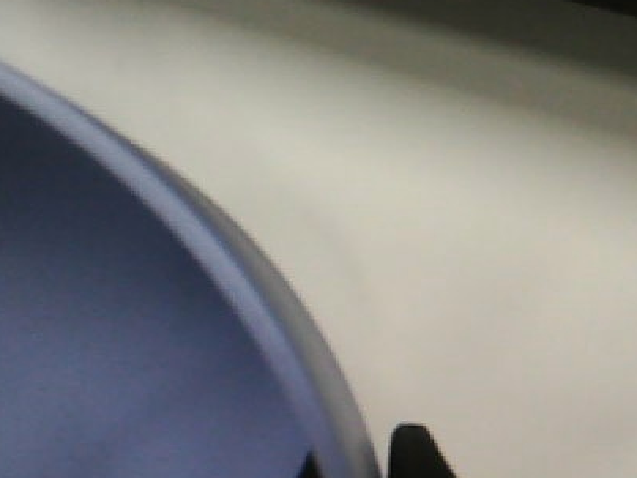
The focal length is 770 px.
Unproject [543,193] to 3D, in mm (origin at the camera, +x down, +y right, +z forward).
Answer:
(-19, 93, 316)

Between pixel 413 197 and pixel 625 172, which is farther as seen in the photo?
pixel 413 197

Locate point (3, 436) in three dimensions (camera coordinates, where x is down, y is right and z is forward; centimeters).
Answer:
(4.0, -6.3, 16.0)

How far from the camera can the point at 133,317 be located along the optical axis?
6.10 inches

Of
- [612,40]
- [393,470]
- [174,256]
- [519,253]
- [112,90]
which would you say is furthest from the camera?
[112,90]

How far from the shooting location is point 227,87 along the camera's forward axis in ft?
1.190

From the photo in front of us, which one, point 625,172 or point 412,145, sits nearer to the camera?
point 625,172

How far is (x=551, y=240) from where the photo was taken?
0.320 meters

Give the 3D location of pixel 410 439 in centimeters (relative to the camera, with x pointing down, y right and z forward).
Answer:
(2.8, 1.3, 10.7)

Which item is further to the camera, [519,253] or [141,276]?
[519,253]

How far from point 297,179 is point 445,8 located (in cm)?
10.2

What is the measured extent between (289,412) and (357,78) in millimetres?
215

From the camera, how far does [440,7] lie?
1.020ft

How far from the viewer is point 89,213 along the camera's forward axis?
0.152m

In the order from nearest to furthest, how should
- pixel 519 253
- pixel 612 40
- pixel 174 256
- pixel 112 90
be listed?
pixel 174 256
pixel 612 40
pixel 519 253
pixel 112 90

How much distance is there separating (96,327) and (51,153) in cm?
3.4

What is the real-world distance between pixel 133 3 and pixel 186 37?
0.098ft

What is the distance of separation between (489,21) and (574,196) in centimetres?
7.8

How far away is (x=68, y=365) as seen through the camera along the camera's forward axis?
0.517 feet

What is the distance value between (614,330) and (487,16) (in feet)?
0.460

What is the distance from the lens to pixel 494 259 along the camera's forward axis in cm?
33.3

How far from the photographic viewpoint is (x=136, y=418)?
0.156 m

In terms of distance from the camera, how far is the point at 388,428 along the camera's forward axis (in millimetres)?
383
